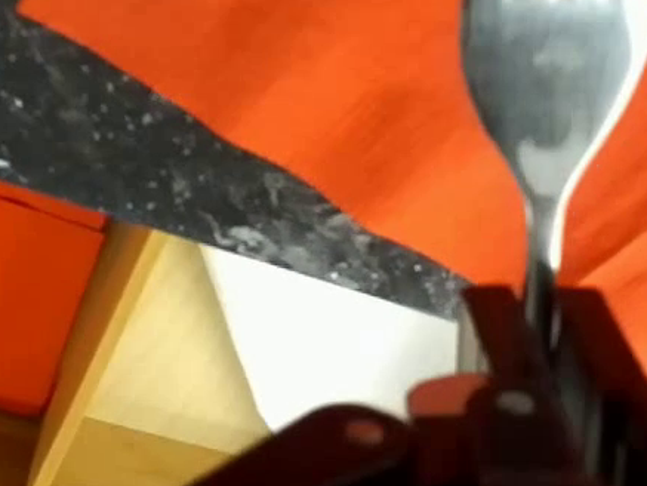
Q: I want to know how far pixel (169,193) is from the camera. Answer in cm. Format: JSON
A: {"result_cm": 21.3}
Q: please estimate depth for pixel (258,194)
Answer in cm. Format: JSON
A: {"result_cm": 21.3}
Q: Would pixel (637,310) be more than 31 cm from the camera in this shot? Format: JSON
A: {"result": false}
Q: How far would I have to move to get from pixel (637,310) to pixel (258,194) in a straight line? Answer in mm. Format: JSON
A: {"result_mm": 85}
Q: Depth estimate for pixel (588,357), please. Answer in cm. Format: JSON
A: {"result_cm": 14.7}
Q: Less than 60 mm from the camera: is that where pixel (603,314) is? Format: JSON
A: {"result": false}
